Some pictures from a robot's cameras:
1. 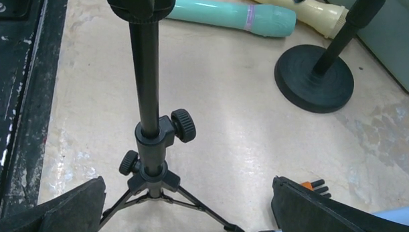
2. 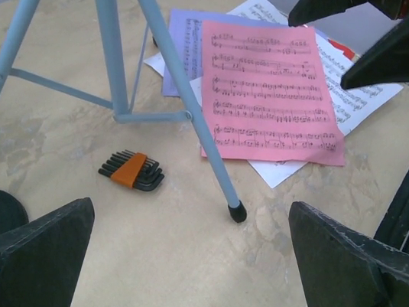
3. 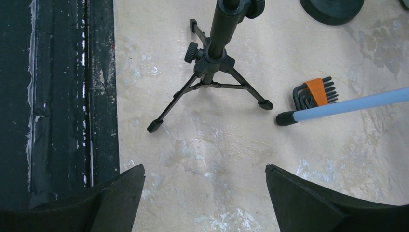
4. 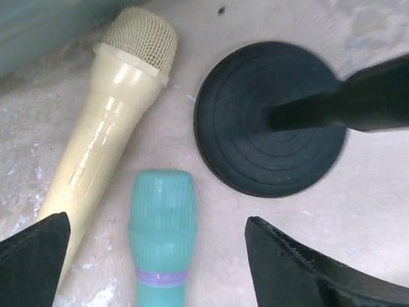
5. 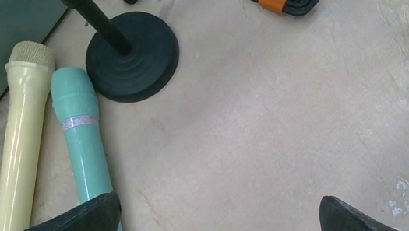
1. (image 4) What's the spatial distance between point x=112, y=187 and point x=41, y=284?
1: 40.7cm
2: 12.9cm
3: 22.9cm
2
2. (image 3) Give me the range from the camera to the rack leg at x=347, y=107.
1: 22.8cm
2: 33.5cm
1
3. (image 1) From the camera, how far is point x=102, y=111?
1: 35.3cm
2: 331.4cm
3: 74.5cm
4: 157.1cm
1
